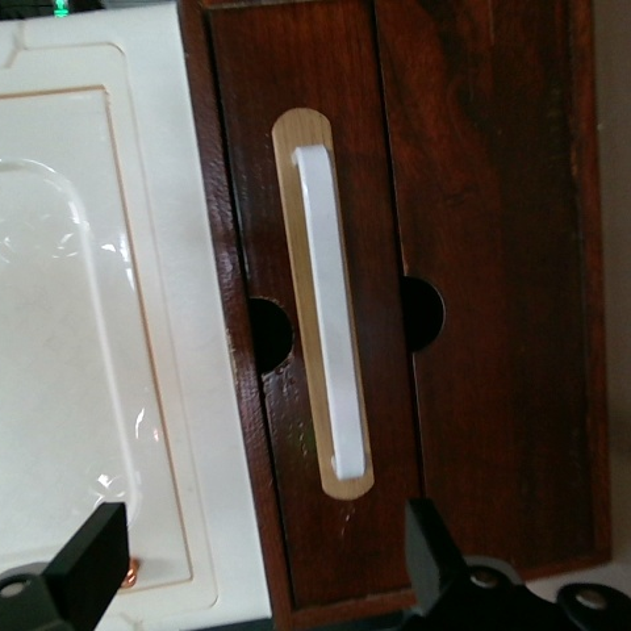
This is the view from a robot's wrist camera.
Question: how far is the white bar handle at pixel <312, 158> in front of gripper along the direction its pointing
Answer: about 8.4 centimetres

Question: In the left-right direction, how far is the white bar handle at pixel <312, 158> from the fingers?
Answer: right: 1.8 centimetres

Question: How much do I need to move up or down, in my own frame, to center the gripper on the white bar handle at pixel <312, 158>?
Answer: up: 11.3 centimetres

